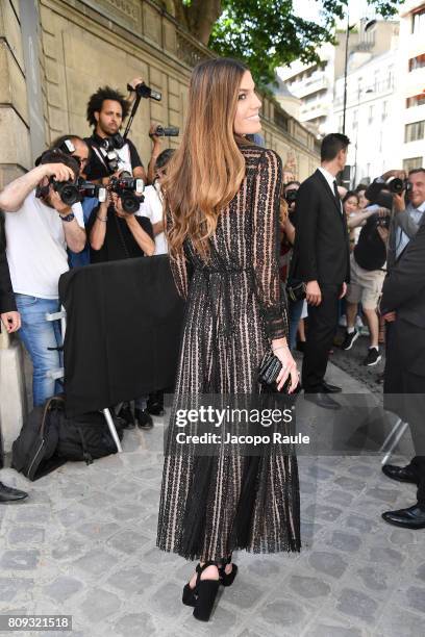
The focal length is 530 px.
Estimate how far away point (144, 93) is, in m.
5.441
